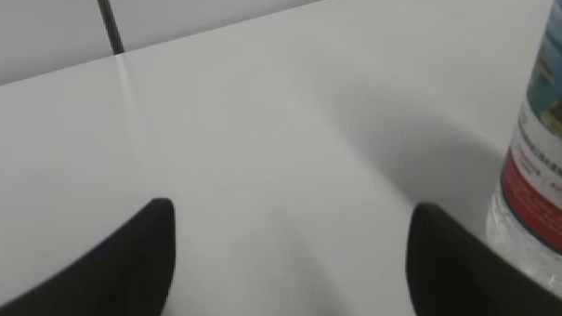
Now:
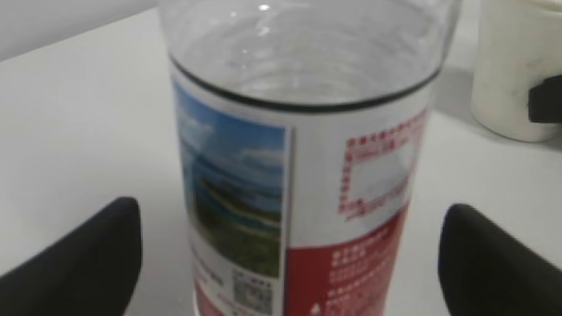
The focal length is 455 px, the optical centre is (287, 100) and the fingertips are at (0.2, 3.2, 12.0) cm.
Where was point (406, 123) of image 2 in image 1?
out of view
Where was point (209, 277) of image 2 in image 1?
[547, 169]
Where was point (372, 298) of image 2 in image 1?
out of view
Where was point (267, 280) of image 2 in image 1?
out of view
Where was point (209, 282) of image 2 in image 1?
[544, 173]
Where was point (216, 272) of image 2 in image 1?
[559, 164]
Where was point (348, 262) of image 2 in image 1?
out of view
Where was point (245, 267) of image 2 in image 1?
out of view
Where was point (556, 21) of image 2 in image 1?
out of view
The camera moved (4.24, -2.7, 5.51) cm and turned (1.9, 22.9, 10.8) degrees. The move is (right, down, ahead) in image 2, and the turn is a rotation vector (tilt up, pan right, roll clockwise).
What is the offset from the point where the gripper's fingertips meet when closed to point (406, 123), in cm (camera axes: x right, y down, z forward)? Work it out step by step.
Match in image 1: out of view, so can't triangulate
Depth ≈ 25.8 cm
Right of the camera = (x - centre x) × depth / focal length = (406 - 287) × 25.8 / 455 = 6.7 cm
Down from the camera = (y - centre y) × depth / focal length = (123 - 100) × 25.8 / 455 = 1.3 cm
Offset = (right, down, depth) - fingertips = (6.7, 1.3, 25.8) - (0.2, 3.2, 12.0) = (6.5, -1.9, 13.8) cm
Between the fingers? no
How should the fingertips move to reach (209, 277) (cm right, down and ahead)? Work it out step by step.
Match in image 1: (547, 169)
Lens distortion: small
With the camera's turn undone = (547, 169) rotated by (-1.9, -22.9, -10.8) degrees = (351, 147)
Shift in x = 351 - 209 = 142 px
Pixels from centre = 351 - 287 = 64 px
Depth = (focal length × move right - pixels from centre × move ahead) / shift = (455 × 4.24 - 64 × 5.51) / 142 = (1929.2 - 352.64) / 142 = 1576.56 / 142 = 11.1 cm
Right of the camera = (x - centre x) × depth / focal length = (209 - 287) × 11.1 / 455 = -1.9 cm
Down from the camera = (y - centre y) × depth / focal length = (277 - 100) × 11.1 / 455 = 4.3 cm
Offset = (right, down, depth) - fingertips = (-1.9, 4.3, 11.1) - (0.2, 3.2, 12.0) = (-2.1, 1.1, -0.9) cm
Between the fingers? maybe
